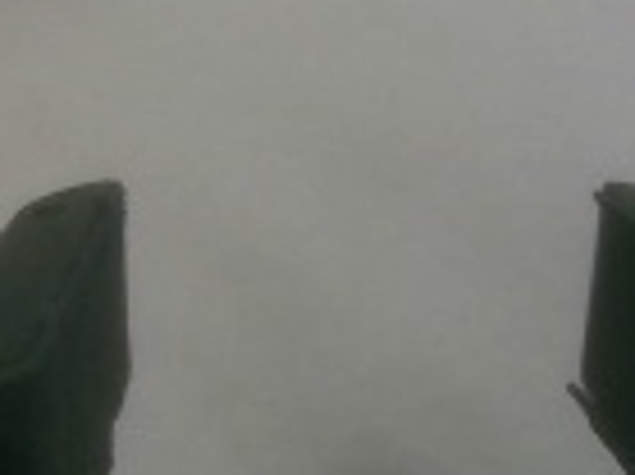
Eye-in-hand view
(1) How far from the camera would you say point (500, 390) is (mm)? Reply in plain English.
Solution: I'd estimate 151 millimetres.
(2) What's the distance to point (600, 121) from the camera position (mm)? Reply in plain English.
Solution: Depth: 180 millimetres.
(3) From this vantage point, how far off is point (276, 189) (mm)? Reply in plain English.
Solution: That's 171 millimetres.
